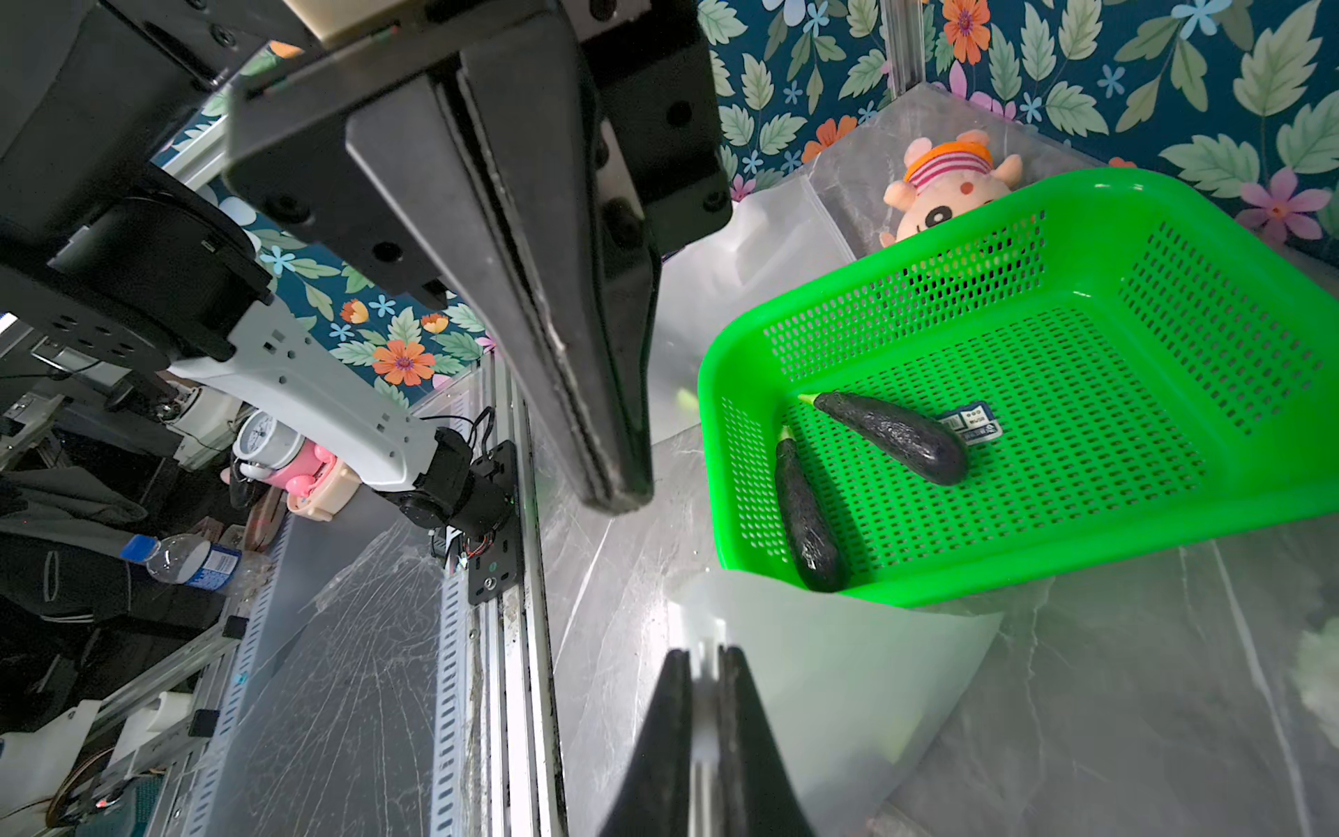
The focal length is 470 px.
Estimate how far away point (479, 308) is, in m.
0.082
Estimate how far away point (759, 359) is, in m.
0.465
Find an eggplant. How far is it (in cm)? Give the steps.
Pixel: (904, 434)
Opposite edges: (841, 392), (966, 473)
Size in the image = √((966 − 841)² + (473 − 392)²) = 149 px
Actual size ≈ 12.0 cm
Depth = focal length × actual size / size in the image = 470 × 12.0 / 149 = 37.9 cm
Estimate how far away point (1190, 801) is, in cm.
25.5
